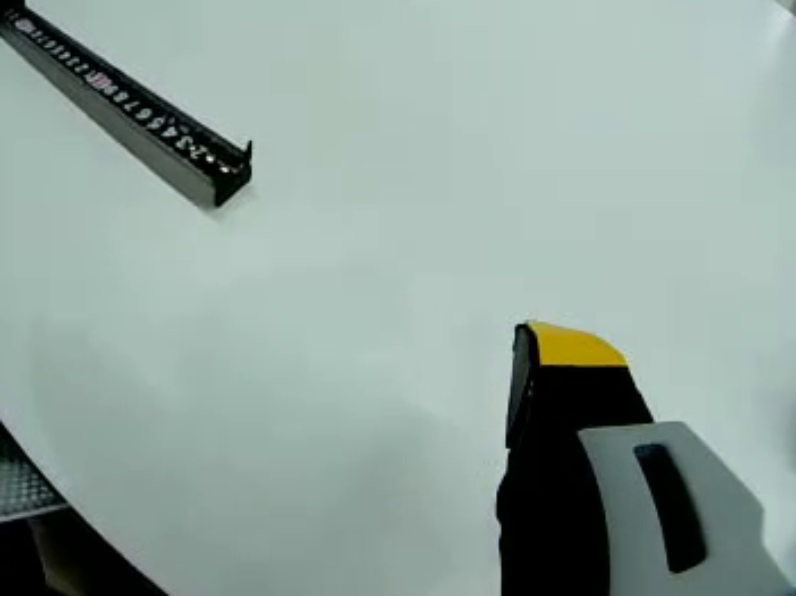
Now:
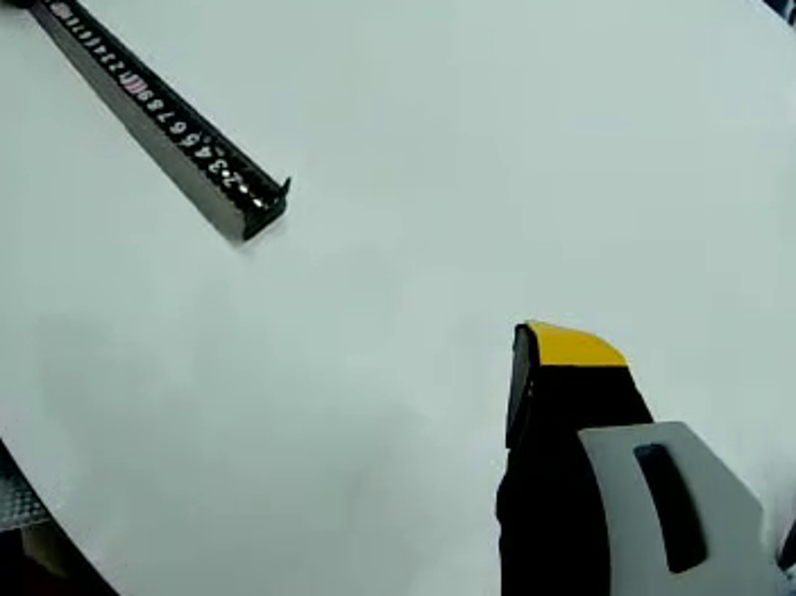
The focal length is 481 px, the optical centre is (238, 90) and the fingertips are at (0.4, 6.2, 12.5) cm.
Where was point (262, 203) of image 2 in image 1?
[229, 169]
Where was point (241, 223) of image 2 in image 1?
[211, 190]
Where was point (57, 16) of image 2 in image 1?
[22, 31]
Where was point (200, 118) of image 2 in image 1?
[164, 103]
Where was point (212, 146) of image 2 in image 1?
[176, 125]
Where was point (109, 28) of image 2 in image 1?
[72, 35]
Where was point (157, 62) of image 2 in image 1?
[120, 61]
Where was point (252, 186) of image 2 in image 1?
[218, 156]
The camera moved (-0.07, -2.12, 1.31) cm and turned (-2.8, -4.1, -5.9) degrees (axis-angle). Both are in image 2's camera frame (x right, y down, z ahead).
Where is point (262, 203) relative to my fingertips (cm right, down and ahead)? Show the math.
In image 1: (229, 169)
Lens distortion: small
Without the rotation = (229, 169) rotated by (2.8, 4.1, 5.9) degrees = (257, 146)
Parallax in y = 146 - 203 = -57 px
Pixels from centre = 146 - 90 = 56 px
Depth = (focal length × move down - pixels from centre × move ahead) / parallax = (481 × (-2.12) - 56 × 1.31) / (-57) = (-1019.72 - 73.36) / (-57) = -1093.08 / (-57) = 19.2 cm
Right of the camera = (x - centre x) × depth / focal length = (262 - 238) × 19.2 / 481 = 1.0 cm
Down from the camera = (y - centre y) × depth / focal length = (203 - 90) × 19.2 / 481 = 4.5 cm
Offset = (right, down, depth) - fingertips = (1.0, 4.5, 19.2) - (0.4, 6.2, 12.5) = (0.6, -1.7, 6.7) cm
Between the fingers? no
